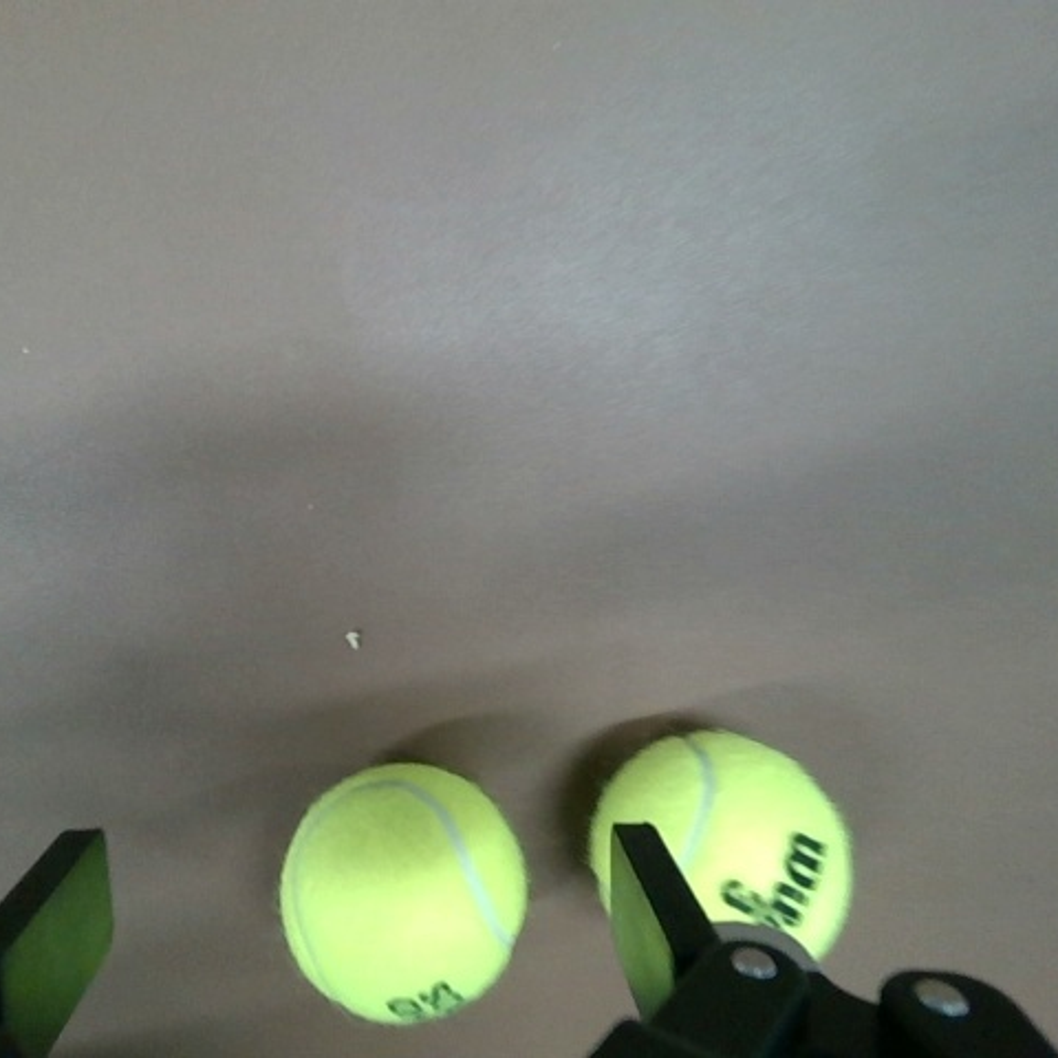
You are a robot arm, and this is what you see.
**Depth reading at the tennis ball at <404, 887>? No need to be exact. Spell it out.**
Eight inches.

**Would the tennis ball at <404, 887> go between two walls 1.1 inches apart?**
Nope.

